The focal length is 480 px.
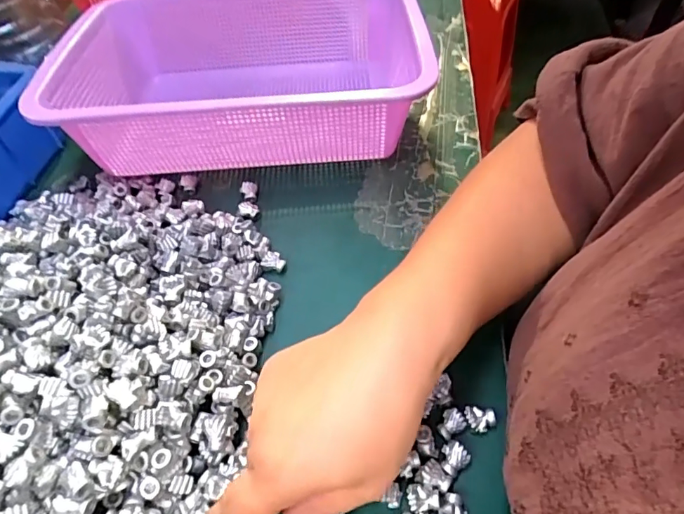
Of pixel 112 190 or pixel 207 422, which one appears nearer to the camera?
pixel 207 422

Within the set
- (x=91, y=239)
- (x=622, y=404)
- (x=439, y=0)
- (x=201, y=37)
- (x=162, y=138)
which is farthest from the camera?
(x=439, y=0)

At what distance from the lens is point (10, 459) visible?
231mm

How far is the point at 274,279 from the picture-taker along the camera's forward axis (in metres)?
0.353

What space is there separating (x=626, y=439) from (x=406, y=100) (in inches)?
9.33

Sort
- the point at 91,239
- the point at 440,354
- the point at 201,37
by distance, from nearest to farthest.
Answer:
the point at 440,354 < the point at 91,239 < the point at 201,37

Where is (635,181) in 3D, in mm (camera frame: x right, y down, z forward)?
(143, -37, 230)

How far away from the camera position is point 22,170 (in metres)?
0.407

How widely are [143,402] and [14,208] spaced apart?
238mm

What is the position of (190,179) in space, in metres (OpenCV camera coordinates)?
(-0.127, -0.065, 0.406)

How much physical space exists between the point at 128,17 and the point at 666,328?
490 millimetres

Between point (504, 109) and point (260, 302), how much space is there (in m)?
1.559

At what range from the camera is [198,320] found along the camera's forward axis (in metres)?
0.295

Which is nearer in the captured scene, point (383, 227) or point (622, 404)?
point (622, 404)

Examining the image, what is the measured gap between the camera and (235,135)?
0.359 meters

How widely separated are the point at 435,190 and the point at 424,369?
20.7 centimetres

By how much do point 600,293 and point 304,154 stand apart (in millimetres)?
250

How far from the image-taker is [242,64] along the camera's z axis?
1.635 ft

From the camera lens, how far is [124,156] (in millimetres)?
379

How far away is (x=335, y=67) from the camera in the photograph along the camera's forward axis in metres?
0.500

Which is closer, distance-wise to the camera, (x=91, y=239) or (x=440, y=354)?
(x=440, y=354)

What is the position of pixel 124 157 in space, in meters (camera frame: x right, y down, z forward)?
(-0.170, -0.078, 0.379)

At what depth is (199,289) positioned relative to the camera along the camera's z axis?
318 millimetres
